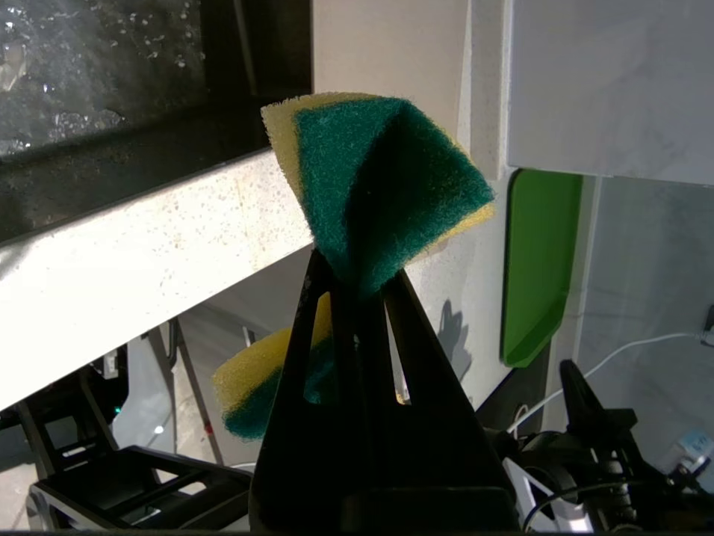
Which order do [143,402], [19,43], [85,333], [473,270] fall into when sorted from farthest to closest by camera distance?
[143,402] → [473,270] → [19,43] → [85,333]

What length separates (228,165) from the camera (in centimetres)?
38.1

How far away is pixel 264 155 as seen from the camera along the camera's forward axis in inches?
15.88

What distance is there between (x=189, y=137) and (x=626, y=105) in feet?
1.521

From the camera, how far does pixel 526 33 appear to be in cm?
57.9

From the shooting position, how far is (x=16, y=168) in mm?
427

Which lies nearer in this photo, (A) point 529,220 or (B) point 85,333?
(B) point 85,333

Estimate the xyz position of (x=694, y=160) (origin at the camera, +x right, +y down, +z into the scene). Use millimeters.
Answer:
(347, -111, 539)

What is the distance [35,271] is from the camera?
0.933ft

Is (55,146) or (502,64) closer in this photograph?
(55,146)

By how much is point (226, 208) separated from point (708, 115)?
18.92 inches

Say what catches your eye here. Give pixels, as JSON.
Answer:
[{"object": "sponge", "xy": [384, 179]}]

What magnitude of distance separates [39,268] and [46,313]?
3.1 cm

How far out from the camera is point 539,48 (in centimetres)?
57.8

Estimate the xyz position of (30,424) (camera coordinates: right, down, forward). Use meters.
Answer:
(-0.561, 0.270, 0.775)

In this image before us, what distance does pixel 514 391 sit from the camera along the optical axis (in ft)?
3.252

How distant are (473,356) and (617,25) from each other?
0.497 metres

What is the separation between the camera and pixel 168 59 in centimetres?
52.7
